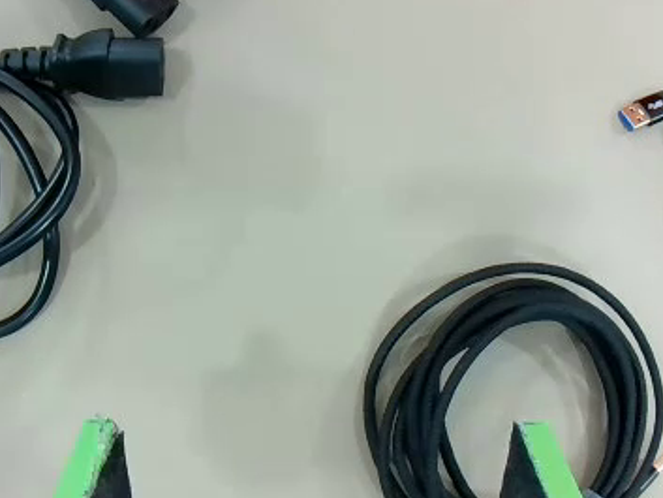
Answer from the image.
[request] Tell me how far into the scene the spot at pixel (555, 322) sits, measured from the camera. Answer in centimetres.
[reply] 26.4 cm.
[request] Compute the depth of the spot at pixel (310, 284) in camera coordinates. Answer in centimetres.
[reply] Looks like 25.7 cm.
[request] Which one is closer to the lens, the spot at pixel (160, 44) or the spot at pixel (359, 94), in this image?
[reply] The spot at pixel (160, 44) is closest.
[request] Measure the straight-line distance from the spot at pixel (555, 322) to the spot at pixel (162, 265). Answer in centimetres.
[reply] roughly 15.6 cm
[request] Let me know the depth of the spot at pixel (17, 207). Answer in centimetres.
[reply] Estimated at 23.6 cm.
